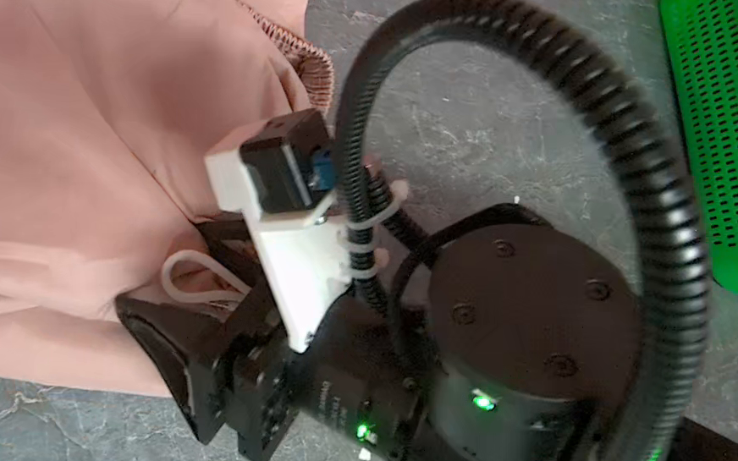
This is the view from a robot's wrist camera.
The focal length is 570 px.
How much farther from the camera is the surface at [666, 112] than the surface at [525, 384] (cm)? No need to be exact. Don't use digits. Answer: Fifty centimetres.
Where along the depth axis is the surface at [177, 419], counting from the camera (cm)? No need to be exact. Don't use digits. Answer: Thirty-three centimetres.
Guess how far the surface at [663, 161] is from the lens. Answer in cm. No need to be exact. Don't use digits. Answer: Thirteen centimetres.
Less than 6 centimetres from the camera: is that where the surface at [509, 9] is? True or false? Answer: False.
Which one is less deep in the scene, the surface at [112, 52] or the surface at [237, 329]? Answer: The surface at [237, 329].
